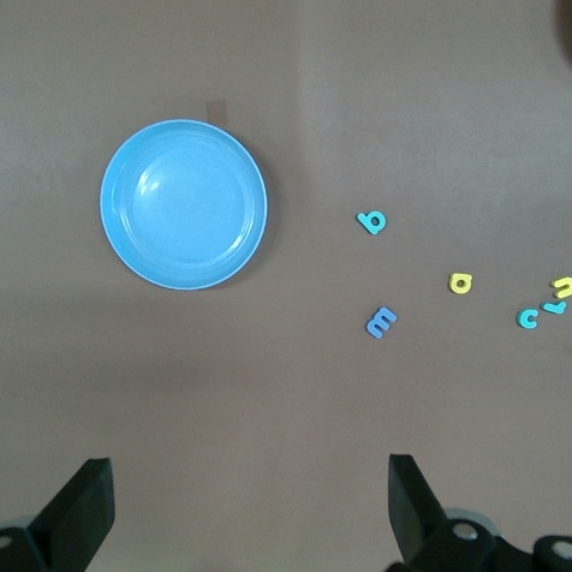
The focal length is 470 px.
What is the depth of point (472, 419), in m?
0.608
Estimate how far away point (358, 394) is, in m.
0.606
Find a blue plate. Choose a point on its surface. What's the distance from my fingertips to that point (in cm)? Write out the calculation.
Where the fingertips would meet: at (253, 465), depth ≈ 16.4 cm
Blue plate: at (184, 202), depth ≈ 56.6 cm
Forward = object depth − fingertip depth = 56.6 − 16.4 = 40.2 cm
Right of the fingertips ≈ -10.9 cm
Down from the fingertips ≈ -16.7 cm
Straight-line distance = √(forward² + right² + down²) = √(40.2² + (-10.9)² + (-16.7)²) = 44.9 cm
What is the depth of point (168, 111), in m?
0.553
